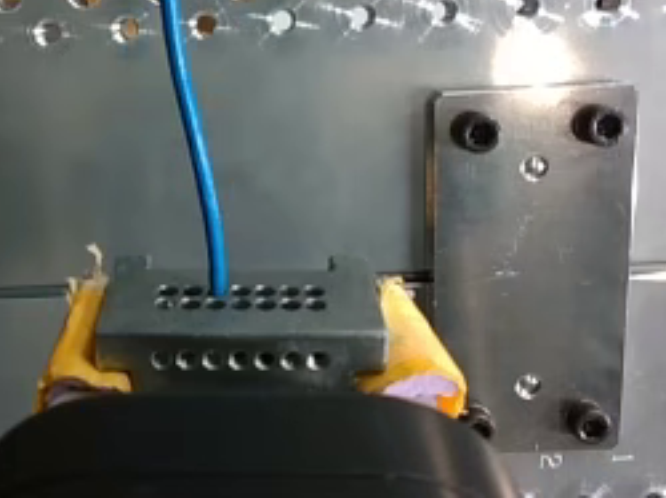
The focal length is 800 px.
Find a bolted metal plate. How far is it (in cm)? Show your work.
Position in the image: (528, 259)
Endpoints: (523, 451), (534, 89)
Apparent span = √((534 - 523)² + (451 - 89)²) = 362 px
True span ≈ 10.0 cm
Depth = focal length × true span / apparent span = 800 × 10.0 / 362 = 22.1 cm
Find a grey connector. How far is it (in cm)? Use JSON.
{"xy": [238, 307], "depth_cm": 11.7}
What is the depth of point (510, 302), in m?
0.214
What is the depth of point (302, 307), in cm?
11.6
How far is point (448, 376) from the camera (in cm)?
11.2
